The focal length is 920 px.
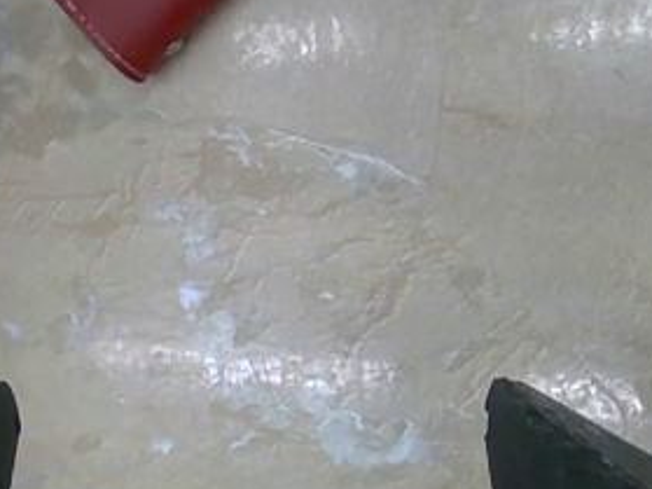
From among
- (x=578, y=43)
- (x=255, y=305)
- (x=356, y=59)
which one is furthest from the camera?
(x=255, y=305)

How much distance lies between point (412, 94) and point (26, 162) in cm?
13.6

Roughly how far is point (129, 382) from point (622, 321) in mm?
158

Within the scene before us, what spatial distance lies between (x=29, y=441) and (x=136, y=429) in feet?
0.16

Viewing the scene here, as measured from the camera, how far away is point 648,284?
0.24 m

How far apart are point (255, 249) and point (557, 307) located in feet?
0.29

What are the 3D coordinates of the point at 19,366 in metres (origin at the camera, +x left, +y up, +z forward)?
(0.110, -0.044, 0.322)

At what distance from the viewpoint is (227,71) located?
276 millimetres

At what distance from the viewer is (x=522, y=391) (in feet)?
0.45

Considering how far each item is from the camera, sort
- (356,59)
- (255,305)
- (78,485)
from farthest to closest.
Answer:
1. (78,485)
2. (255,305)
3. (356,59)

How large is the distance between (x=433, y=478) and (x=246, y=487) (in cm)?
6.3

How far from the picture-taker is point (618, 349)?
247mm

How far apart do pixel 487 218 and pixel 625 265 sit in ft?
0.12

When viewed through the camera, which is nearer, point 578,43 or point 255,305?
point 578,43

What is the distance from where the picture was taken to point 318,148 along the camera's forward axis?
269 millimetres

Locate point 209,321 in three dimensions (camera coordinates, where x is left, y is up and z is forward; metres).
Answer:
(0.038, -0.025, 0.291)

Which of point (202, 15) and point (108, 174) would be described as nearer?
point (202, 15)

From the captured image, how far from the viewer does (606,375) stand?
24.9cm

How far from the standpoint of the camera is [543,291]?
0.25 metres

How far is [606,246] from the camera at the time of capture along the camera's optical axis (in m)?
0.24

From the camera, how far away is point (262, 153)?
0.906 ft

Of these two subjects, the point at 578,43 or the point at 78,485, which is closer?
the point at 578,43

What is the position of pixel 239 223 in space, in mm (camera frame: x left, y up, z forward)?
(27, 6, 282)
